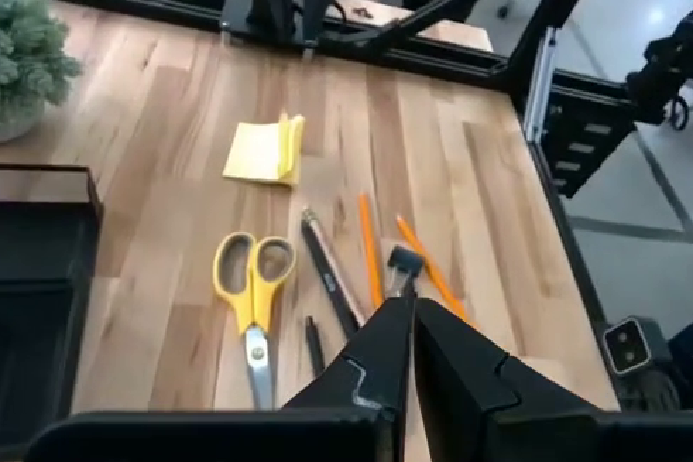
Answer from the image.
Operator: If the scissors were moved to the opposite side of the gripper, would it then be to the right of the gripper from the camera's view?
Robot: yes
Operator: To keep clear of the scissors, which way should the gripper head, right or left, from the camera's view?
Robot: right
